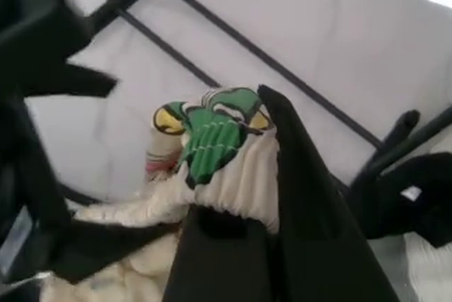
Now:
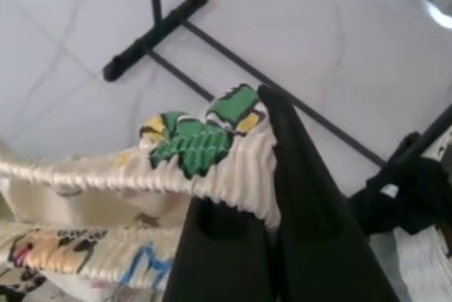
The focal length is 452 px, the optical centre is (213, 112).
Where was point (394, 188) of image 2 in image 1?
[415, 191]
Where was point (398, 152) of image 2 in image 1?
[397, 132]
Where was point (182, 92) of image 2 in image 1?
[161, 61]
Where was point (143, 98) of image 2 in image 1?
[117, 65]
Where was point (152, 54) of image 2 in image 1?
[126, 16]
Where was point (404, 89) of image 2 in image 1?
[402, 62]
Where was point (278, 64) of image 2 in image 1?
[268, 31]
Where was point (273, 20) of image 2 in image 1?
out of view
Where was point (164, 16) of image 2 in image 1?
out of view
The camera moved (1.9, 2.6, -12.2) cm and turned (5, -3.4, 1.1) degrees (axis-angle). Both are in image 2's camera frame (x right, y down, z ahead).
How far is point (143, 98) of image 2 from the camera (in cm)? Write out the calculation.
Match in image 1: (117, 65)
Lens distortion: small
Without the rotation = (117, 65) rotated by (-5, 3.4, -1.1) degrees = (145, 106)
Parallax in y = 106 - 98 = 8 px, too small to triangulate
Estimated depth ~ 120.0 cm
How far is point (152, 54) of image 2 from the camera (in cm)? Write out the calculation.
Match in image 1: (126, 16)
Lens distortion: small
Without the rotation = (126, 16) rotated by (-5, 3.4, -1.1) degrees = (153, 59)
Parallax in y = 59 - 54 = 5 px, too small to triangulate
Estimated depth ~ 125.6 cm
